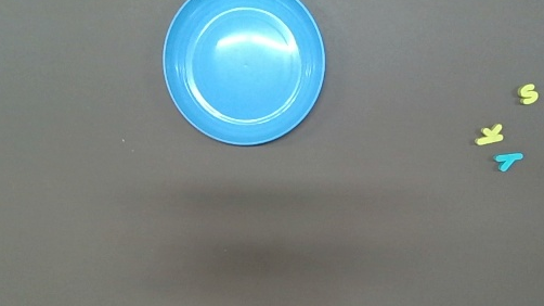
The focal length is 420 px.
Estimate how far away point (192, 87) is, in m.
0.531
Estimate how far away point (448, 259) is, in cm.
58.1
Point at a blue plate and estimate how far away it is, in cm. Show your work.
Pixel: (244, 50)
Edge pixels: (185, 2), (302, 119)
Size in pixels = √((302 - 185)² + (119 - 2)²) = 165 px
Actual size ≈ 19.7 cm
Distance from the camera = focal length · actual size / size in pixels = 420 · 19.7 / 165 = 50.1 cm
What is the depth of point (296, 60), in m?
0.524
